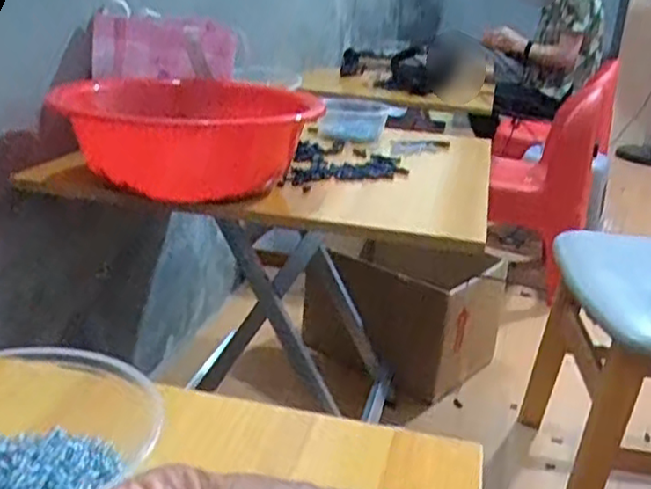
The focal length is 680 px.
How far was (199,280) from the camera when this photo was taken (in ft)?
5.04

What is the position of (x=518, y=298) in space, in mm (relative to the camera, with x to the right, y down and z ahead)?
(502, 141, 1779)

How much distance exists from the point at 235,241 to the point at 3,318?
332 millimetres

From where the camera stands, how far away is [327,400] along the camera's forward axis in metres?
1.06

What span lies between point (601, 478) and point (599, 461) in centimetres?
2.9

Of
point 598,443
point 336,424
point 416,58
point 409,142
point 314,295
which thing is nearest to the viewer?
point 336,424

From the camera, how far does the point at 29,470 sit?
33.2cm

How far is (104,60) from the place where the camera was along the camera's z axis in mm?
1014

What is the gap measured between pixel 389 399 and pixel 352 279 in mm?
251

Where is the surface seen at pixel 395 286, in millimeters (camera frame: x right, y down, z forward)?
(130, 78, 1274)

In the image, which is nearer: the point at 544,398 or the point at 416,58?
the point at 544,398

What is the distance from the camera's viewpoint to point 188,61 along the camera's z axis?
3.281 ft

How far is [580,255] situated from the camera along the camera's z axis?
1067mm

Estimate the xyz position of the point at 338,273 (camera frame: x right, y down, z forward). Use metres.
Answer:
(0.024, 0.055, 1.269)

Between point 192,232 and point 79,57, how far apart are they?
53.8cm

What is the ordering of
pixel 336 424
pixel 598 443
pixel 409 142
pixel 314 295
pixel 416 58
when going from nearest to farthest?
pixel 336 424 → pixel 598 443 → pixel 409 142 → pixel 314 295 → pixel 416 58

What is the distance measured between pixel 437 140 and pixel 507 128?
4.728 ft

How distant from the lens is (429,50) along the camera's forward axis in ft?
6.43

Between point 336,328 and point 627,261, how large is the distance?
0.54 m

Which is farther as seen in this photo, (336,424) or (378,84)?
(378,84)

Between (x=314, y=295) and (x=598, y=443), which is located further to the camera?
(x=314, y=295)

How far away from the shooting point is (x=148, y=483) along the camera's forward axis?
185 millimetres

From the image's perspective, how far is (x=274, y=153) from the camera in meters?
0.83
